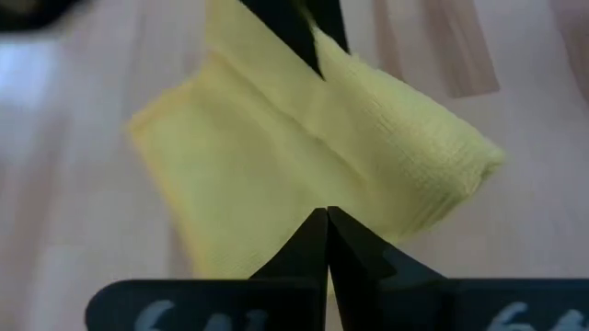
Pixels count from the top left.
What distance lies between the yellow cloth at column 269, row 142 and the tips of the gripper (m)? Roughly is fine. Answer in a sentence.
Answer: Right now, the yellow cloth at column 269, row 142 is 0.06 meters from the gripper tips.
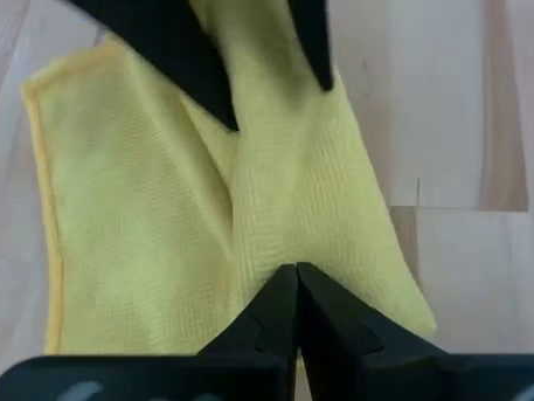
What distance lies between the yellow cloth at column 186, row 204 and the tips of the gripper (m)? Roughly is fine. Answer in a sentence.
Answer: Right now, the yellow cloth at column 186, row 204 is 0.05 meters from the gripper tips.
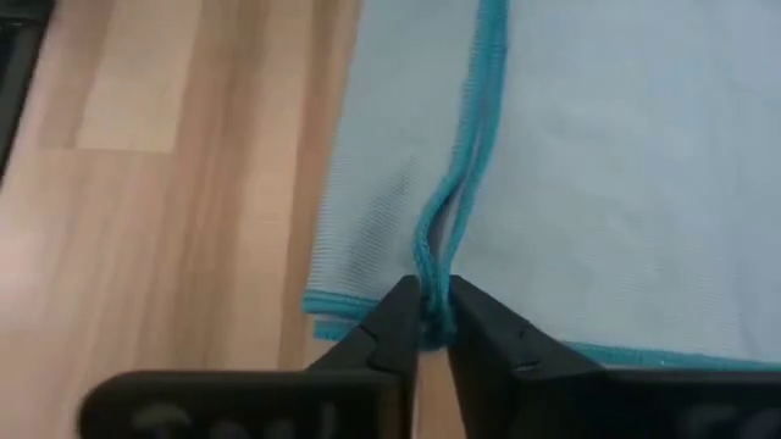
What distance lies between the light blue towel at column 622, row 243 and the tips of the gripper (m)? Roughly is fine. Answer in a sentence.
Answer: Right now, the light blue towel at column 622, row 243 is 0.08 meters from the gripper tips.
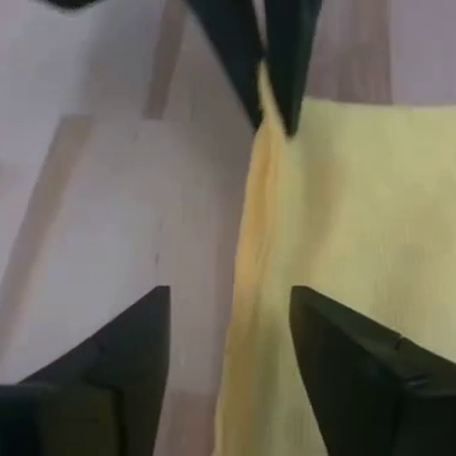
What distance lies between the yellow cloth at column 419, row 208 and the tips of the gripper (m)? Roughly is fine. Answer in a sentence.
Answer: Right now, the yellow cloth at column 419, row 208 is 0.08 meters from the gripper tips.
